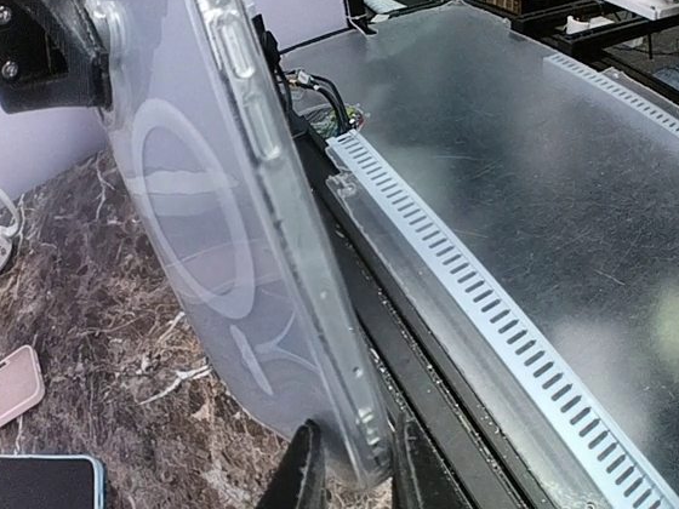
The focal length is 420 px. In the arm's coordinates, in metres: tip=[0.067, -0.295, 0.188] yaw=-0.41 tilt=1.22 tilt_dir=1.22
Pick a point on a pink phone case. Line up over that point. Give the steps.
Pink phone case: pixel (10, 388)
Where the gripper would land: (359, 439)
Offset right in the image ~ -0.385 m
Offset up in the image ~ 0.069 m
Image right, in the arm's axes = (cos(yaw), sin(yaw)) = (cos(-0.41), sin(-0.41)) = (0.917, -0.399)
Image up, in the arm's axes = (-sin(yaw), cos(yaw)) = (0.399, 0.917)
Move = offset right * image right + offset up * image up = -0.385 * (0.917, -0.399) + 0.069 * (0.399, 0.917) = (-0.326, 0.217) m
Target = tip + move = (0.067, -0.295) + (-0.326, 0.217) = (-0.259, -0.078) m
Length of the move = sqrt((-0.326)**2 + 0.217**2) = 0.392 m
Lined up already (within 0.02 m)? 0.392 >= 0.02, so no
